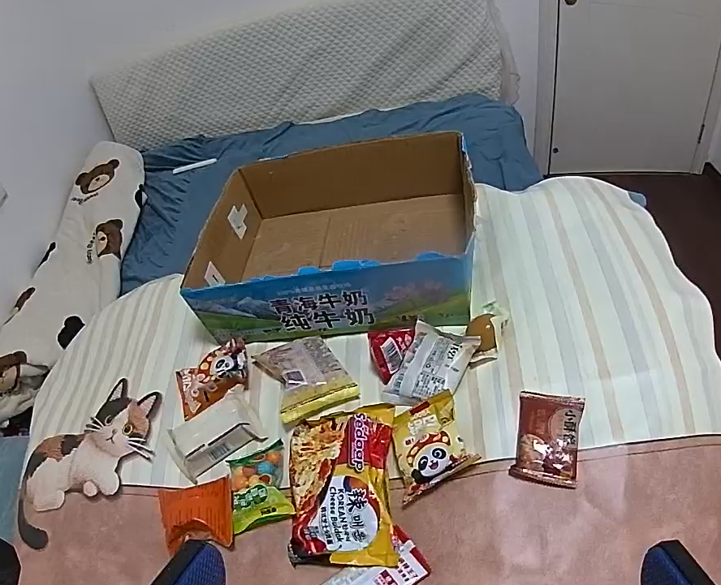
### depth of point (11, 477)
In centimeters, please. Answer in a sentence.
Point (11, 477) sits 87.6 centimetres from the camera.

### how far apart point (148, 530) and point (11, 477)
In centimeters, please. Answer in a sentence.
Measured in 3D, the distance from point (148, 530) to point (11, 477) is 68.0 centimetres.

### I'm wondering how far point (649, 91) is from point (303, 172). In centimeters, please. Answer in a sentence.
A straight line from point (303, 172) to point (649, 91) would be 170.4 centimetres long.

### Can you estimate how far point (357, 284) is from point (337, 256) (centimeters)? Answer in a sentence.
Point (337, 256) and point (357, 284) sit about 17.5 centimetres from each other.

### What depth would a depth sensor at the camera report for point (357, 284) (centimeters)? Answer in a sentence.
From where the picture was taken, point (357, 284) is about 52.4 centimetres away.

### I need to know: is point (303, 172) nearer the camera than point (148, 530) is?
No.

